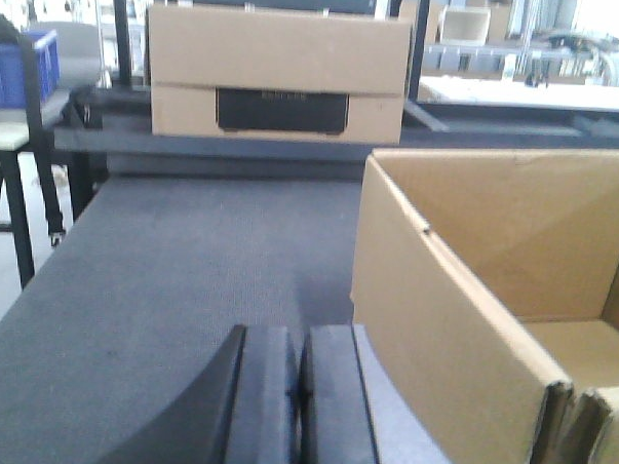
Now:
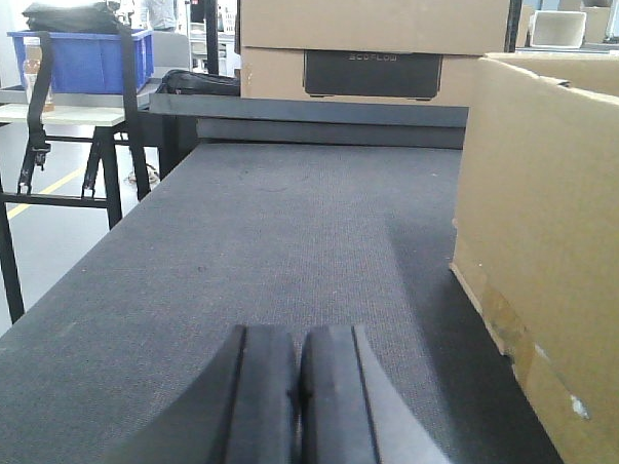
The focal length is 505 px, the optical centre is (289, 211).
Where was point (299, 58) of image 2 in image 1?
[211, 94]
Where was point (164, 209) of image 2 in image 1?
[73, 273]
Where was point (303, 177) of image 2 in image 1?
[217, 223]
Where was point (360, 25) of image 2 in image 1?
[271, 64]
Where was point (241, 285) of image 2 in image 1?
[152, 372]
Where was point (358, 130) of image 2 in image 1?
[272, 164]
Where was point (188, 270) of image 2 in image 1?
[98, 356]
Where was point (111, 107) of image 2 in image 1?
[13, 123]
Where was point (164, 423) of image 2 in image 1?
on the gripper
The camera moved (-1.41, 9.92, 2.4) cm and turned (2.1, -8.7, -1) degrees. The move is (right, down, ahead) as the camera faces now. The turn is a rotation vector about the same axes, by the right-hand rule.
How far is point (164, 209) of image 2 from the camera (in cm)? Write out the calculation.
In image 1: (73, 273)
Lens distortion: small
Corrected for the turn = (73, 273) rotated by (-2.1, 8.7, 1) degrees = (157, 285)
Parallax in y = 285 − 209 = 76 px
Pixels from centre = 285 − 211 = 74 px
Depth = (focal length × move down − pixels from centre × move ahead) ÷ parallax = (505 × 9.92 − 74 × 2.4) ÷ 76 = (5009.6 − 177.6) ÷ 76 = 4832 ÷ 76 = 63.6 cm
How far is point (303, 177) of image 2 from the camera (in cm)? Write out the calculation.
In image 1: (217, 223)
Lens distortion: small
Corrected for the turn = (217, 223) rotated by (-2.1, 8.7, 1) degrees = (294, 241)
Parallax in y = 241 − 177 = 64 px
Pixels from centre = 241 − 211 = 30 px
Depth = (focal length × move down − pixels from centre × move ahead) ÷ parallax = (505 × 9.92 − 30 × 2.4) ÷ 64 = (5009.6 − 72) ÷ 64 = 4937.6 ÷ 64 = 77.2 cm
